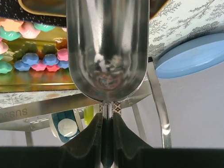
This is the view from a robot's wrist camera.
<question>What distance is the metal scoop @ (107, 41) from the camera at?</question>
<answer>5 inches</answer>
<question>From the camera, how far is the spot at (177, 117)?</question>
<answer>21 inches</answer>
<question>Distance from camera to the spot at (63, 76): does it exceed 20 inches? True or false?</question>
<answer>False</answer>
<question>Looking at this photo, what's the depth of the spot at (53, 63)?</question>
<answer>11 inches</answer>
